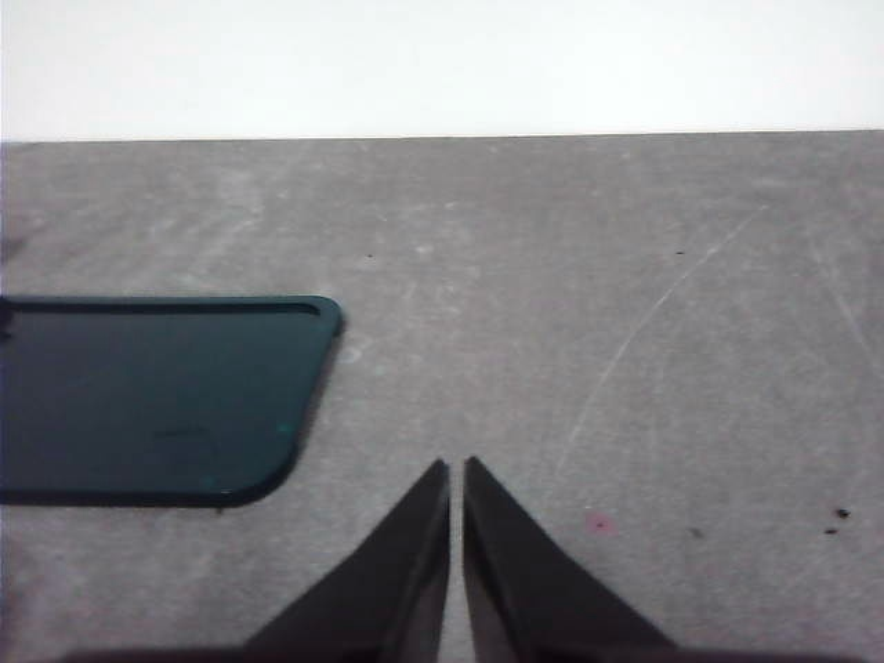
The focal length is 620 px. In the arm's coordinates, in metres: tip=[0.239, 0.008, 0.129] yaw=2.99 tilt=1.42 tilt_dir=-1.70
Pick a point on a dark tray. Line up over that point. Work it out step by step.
Dark tray: pixel (152, 401)
Where the gripper would land: below the image
Error right in the image ≈ -0.164 m
Error up in the image ≈ 0.167 m
Image right, in the arm's axes = (cos(yaw), sin(yaw)) = (cos(2.99), sin(2.99)) = (-0.989, 0.151)
Image up, in the arm's axes = (-sin(yaw), cos(yaw)) = (-0.151, -0.989)
Move = error right × image right + error up × image up = -0.164 × (-0.989, 0.151) + 0.167 × (-0.151, -0.989) = (0.137, -0.190) m
Target = tip + move = (0.239, 0.008) + (0.137, -0.190) = (0.376, -0.182) m
Length of the move = √(0.137² + (-0.190)²) = 0.234 m
Already lined up (within 0.02 m)? 0.234 ≥ 0.02, so no
